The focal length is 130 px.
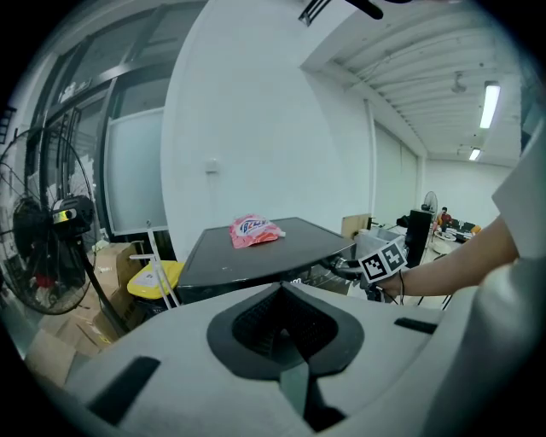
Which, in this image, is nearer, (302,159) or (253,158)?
(253,158)

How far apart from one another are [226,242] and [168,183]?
0.701 metres

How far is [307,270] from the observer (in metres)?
0.355

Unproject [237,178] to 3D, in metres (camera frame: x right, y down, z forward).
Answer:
(-0.295, -0.302, 0.940)

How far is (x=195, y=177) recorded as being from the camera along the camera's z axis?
2.720ft

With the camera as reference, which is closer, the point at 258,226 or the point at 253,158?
the point at 258,226

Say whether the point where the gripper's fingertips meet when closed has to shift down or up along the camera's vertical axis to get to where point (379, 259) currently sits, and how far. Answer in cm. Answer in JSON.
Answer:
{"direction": "down", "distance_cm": 3.7}

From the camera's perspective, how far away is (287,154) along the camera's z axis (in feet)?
3.388

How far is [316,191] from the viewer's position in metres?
1.214

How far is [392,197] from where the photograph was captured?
6.801 ft

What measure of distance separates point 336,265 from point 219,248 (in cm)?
42.2

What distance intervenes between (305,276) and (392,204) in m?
2.979

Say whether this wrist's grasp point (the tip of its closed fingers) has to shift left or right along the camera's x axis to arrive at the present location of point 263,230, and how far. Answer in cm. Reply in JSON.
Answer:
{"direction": "left", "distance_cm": 6.2}

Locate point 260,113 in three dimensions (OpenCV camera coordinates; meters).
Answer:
(-0.126, -0.855, 0.872)

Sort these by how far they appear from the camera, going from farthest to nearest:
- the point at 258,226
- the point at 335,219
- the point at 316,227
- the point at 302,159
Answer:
the point at 335,219 > the point at 302,159 > the point at 316,227 > the point at 258,226

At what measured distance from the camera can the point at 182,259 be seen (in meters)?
0.888

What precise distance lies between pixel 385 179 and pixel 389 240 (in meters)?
1.199

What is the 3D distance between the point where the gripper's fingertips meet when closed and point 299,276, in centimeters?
26.7

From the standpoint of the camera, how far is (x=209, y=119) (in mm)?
756

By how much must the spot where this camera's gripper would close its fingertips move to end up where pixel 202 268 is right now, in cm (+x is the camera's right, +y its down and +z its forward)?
(-22.3, 9.4, 22.5)

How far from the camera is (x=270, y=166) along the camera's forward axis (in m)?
1.005

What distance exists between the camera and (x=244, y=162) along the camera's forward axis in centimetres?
93.0

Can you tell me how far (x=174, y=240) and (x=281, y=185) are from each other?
0.981m

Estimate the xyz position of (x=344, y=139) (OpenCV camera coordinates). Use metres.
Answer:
(0.761, -0.884, 1.216)

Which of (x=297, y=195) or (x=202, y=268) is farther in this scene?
(x=297, y=195)

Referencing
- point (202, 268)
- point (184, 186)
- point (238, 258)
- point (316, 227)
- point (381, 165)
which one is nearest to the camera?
point (202, 268)

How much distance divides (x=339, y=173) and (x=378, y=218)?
4.651 ft
